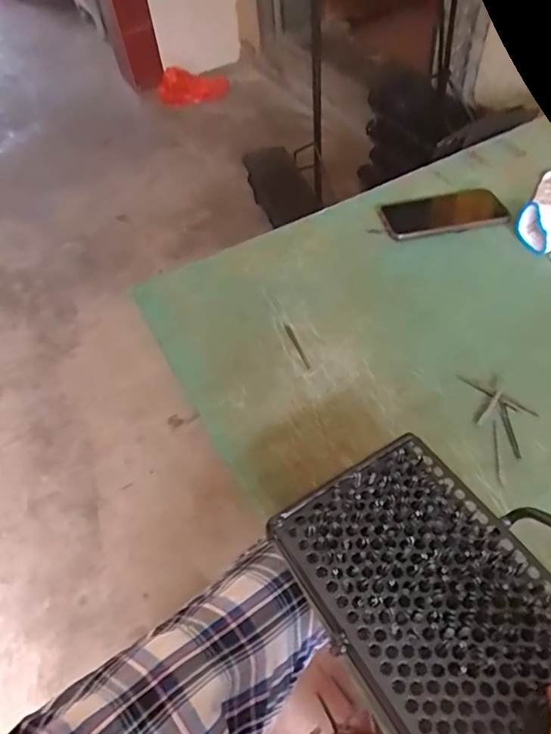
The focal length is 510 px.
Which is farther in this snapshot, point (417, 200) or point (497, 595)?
point (417, 200)

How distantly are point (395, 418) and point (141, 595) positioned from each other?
77.2 centimetres

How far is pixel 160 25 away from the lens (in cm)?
240.3

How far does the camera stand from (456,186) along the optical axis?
0.76 m

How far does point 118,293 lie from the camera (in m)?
1.46

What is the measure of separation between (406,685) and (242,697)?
183mm

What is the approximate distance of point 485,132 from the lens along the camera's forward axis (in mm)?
832

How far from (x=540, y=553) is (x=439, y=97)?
4.177 ft

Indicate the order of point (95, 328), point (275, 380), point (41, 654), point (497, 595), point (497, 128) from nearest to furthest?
point (497, 595)
point (275, 380)
point (497, 128)
point (41, 654)
point (95, 328)

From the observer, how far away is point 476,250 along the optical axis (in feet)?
2.20

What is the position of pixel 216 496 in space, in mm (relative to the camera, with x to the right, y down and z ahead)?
(-127, 280, 1103)

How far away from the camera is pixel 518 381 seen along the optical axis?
543 mm

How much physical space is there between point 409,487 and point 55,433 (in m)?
1.10

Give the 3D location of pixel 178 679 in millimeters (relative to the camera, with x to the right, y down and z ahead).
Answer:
(-80, 257, 421)

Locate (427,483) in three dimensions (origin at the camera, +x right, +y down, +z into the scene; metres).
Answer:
(0.118, 0.090, 0.397)

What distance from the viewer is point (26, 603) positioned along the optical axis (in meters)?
1.04

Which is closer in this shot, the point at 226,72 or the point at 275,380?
the point at 275,380

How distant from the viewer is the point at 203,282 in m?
0.66

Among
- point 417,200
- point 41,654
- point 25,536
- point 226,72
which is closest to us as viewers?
point 417,200

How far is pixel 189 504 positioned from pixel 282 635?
0.69m

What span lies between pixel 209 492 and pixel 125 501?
216mm

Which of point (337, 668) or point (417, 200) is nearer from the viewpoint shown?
point (417, 200)

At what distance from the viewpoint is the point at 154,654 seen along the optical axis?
446mm
